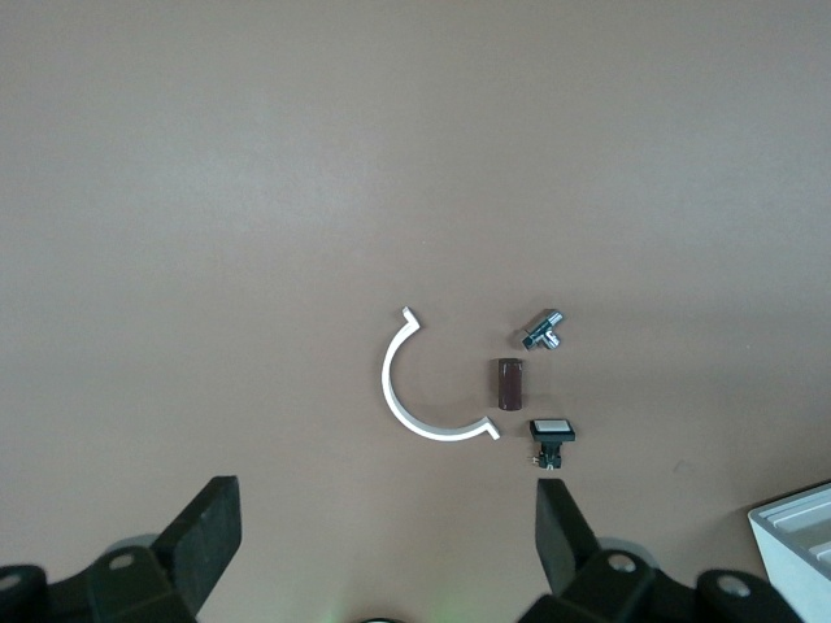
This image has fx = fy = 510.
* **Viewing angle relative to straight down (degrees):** 9
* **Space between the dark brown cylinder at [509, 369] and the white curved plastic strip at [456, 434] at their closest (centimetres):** 2.1
